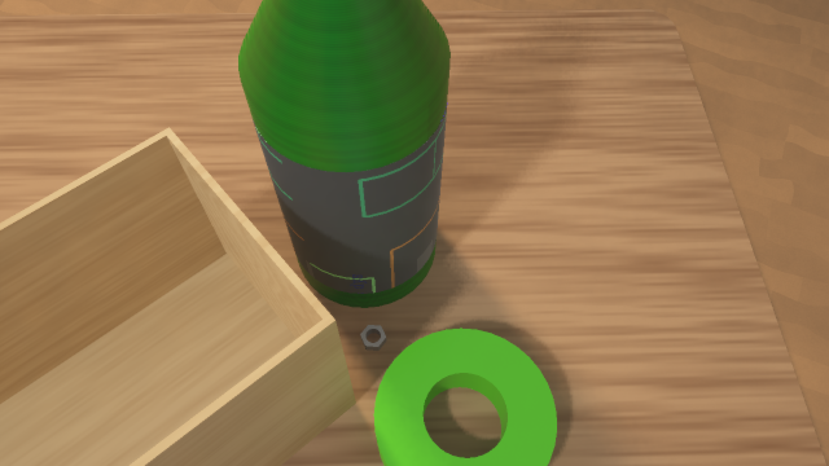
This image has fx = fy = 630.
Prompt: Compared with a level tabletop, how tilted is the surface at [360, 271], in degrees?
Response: 90°

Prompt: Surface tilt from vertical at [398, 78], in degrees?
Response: 30°

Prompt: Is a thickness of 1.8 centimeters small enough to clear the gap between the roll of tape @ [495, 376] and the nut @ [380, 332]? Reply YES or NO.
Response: NO

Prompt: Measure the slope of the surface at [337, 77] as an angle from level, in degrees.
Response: 60°

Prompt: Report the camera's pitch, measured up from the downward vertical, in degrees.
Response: 31°

